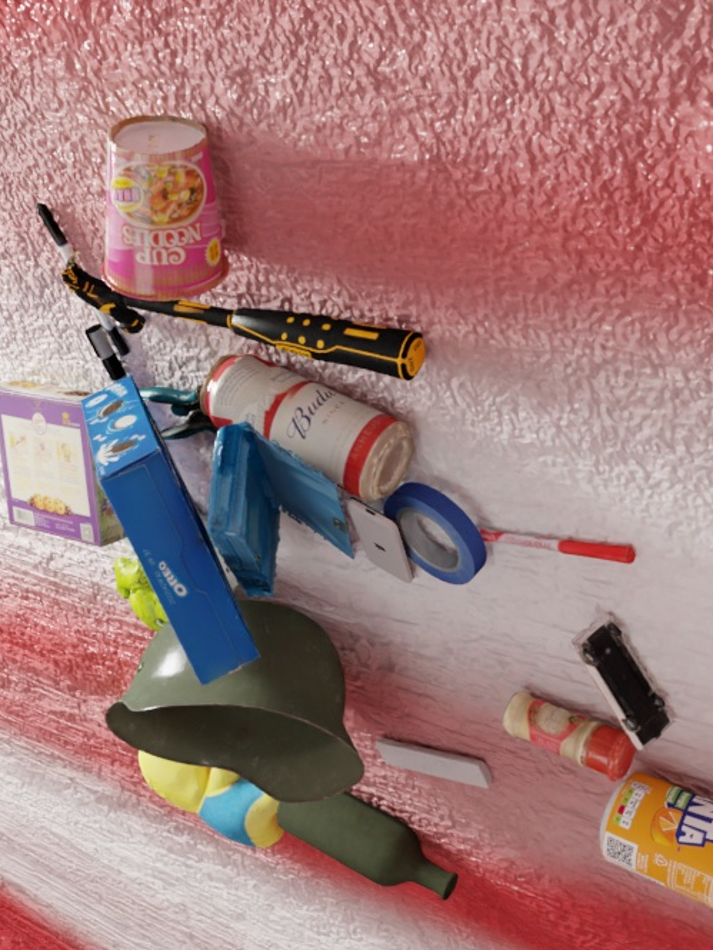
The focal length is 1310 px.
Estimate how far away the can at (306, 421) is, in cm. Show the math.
Opposite edges: (206, 376), (407, 476)
Real size ≈ 17.6 cm
Apparent size = √((407 − 206)² + (476 − 376)²) = 225 px
Distance from the camera = focal length × real size ÷ apparent size = 1310 × 17.6 ÷ 225 = 102.5 cm
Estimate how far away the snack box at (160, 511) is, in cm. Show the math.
Opposite edges: (97, 391), (230, 671)
Real size ≈ 25.9 cm
Apparent size = √((230 − 97)² + (671 − 391)²) = 310 px
Distance from the camera = focal length × real size ÷ apparent size = 1310 × 25.9 ÷ 310 = 109.4 cm
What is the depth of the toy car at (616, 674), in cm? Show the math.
Opposite edges: (591, 624), (659, 736)
Real size ≈ 10.3 cm
Apparent size = √((659 − 591)² + (736 − 624)²) = 131 px
Distance from the camera = focal length × real size ÷ apparent size = 1310 × 10.3 ÷ 131 = 103.0 cm
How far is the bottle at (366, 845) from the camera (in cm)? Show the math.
Opposite edges: (283, 802), (450, 894)
Real size ≈ 20.7 cm
Apparent size = √((450 − 283)² + (894 − 802)²) = 191 px
Distance from the camera = focal length × real size ÷ apparent size = 1310 × 20.7 ÷ 191 = 142.0 cm
